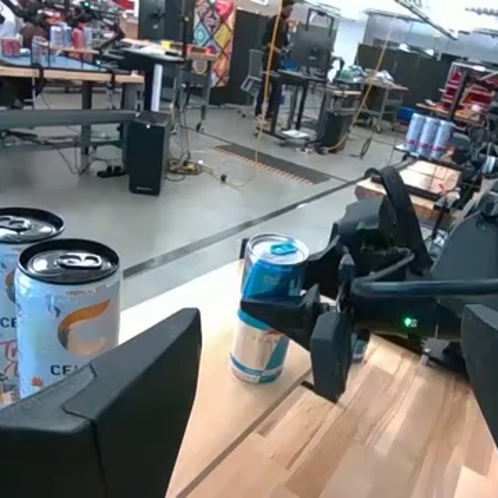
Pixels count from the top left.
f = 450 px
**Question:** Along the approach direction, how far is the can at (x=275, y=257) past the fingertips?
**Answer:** 24.9 cm along the approach axis.

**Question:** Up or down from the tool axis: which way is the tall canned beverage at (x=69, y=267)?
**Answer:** Move down.

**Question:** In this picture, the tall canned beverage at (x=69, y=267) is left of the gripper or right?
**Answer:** Pretty sure it's left.

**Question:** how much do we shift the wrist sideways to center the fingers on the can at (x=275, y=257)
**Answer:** That's 2.2 cm to the left.

